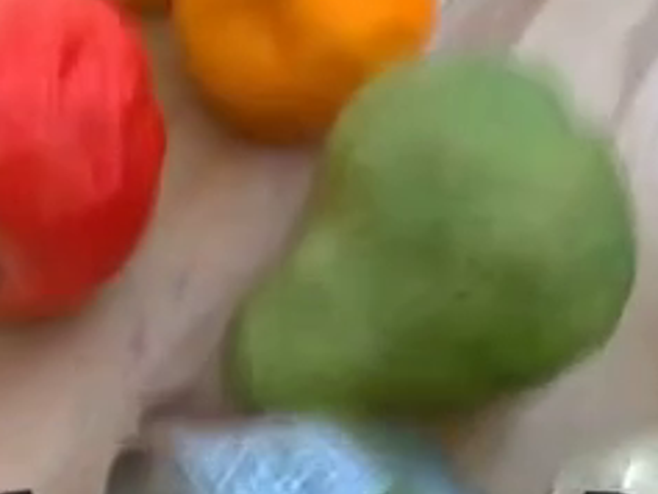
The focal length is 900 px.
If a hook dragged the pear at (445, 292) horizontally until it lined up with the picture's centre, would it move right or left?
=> left
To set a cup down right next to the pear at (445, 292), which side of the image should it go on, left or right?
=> right
